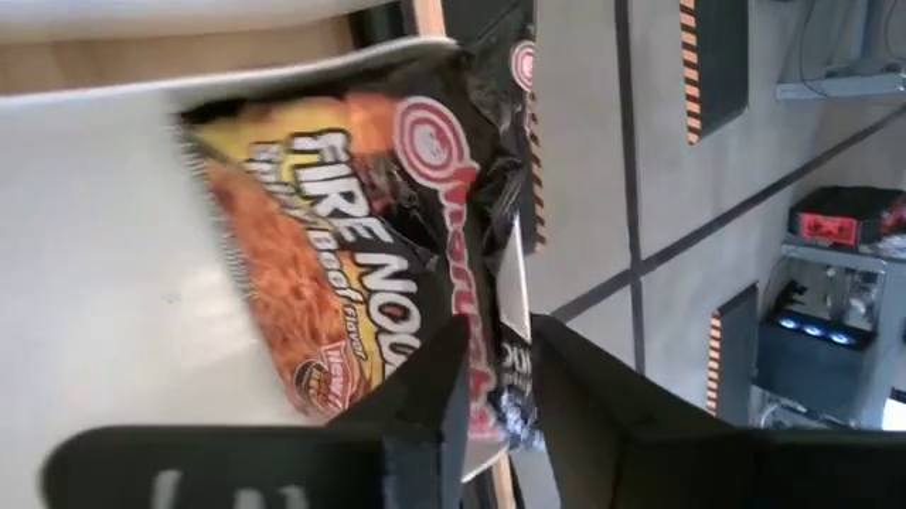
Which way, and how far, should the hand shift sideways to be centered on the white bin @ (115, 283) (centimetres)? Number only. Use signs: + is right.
-12.6
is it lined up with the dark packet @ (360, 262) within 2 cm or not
no
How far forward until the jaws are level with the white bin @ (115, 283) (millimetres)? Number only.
43
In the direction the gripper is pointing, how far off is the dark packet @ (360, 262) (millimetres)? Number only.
26
